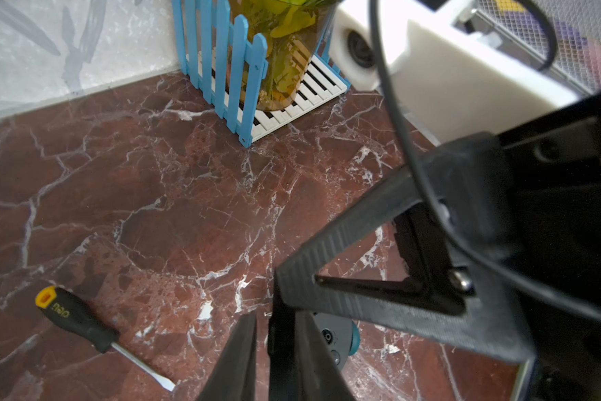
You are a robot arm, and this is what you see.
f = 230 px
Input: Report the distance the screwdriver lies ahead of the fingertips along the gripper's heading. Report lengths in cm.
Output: 9.3
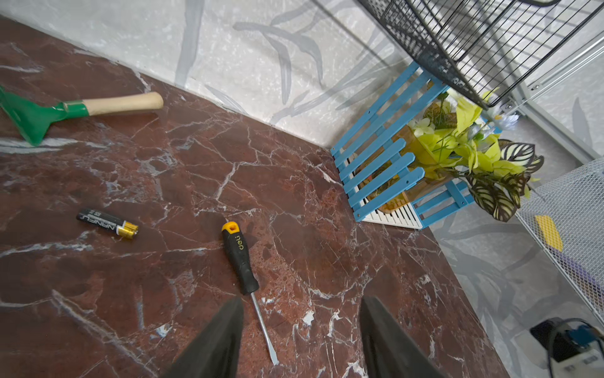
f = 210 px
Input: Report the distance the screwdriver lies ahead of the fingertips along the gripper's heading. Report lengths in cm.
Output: 14.1
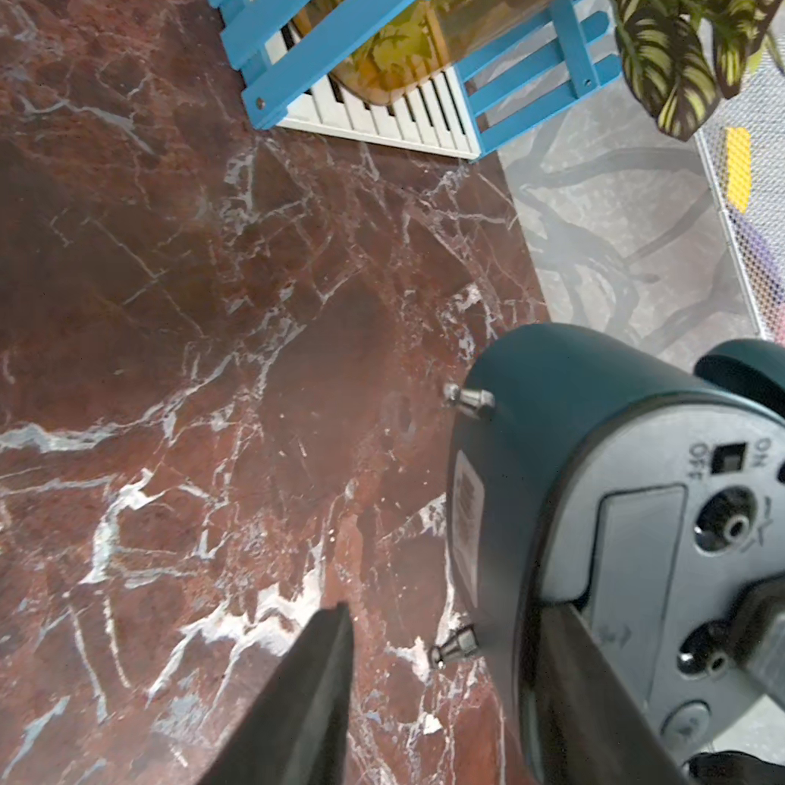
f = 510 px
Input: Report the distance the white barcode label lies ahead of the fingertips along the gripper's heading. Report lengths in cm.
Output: 2.8
